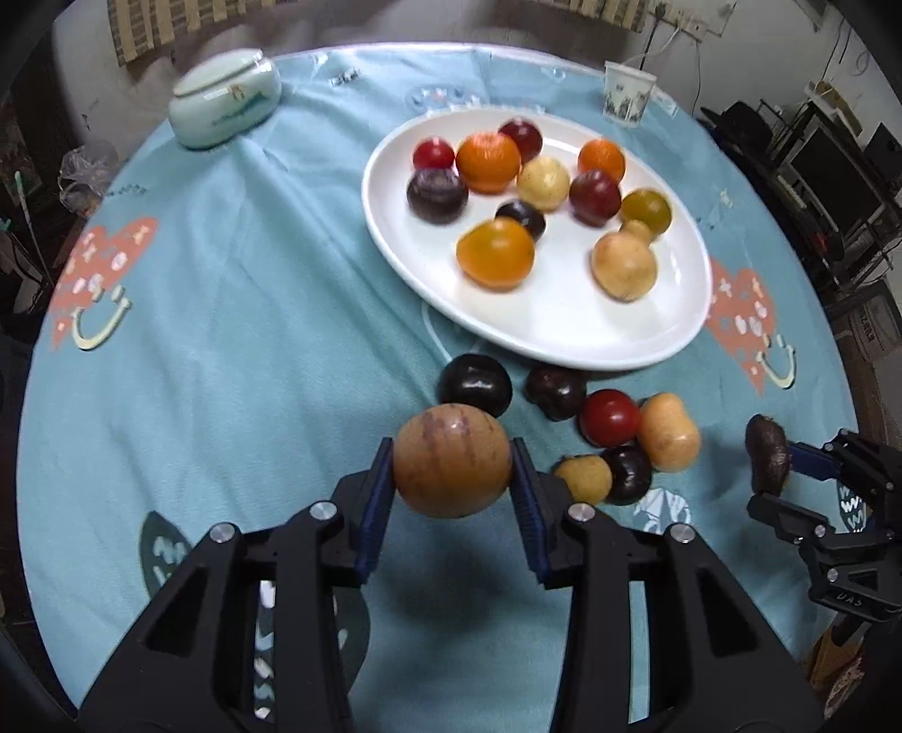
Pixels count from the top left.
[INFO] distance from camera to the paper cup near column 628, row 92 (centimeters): 29.6
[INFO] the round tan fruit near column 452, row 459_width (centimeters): 3.7
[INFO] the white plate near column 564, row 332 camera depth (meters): 0.190
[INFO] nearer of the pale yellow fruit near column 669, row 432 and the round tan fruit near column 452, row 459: round tan fruit
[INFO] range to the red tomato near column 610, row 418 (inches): 6.2
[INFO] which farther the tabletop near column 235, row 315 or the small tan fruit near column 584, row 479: tabletop
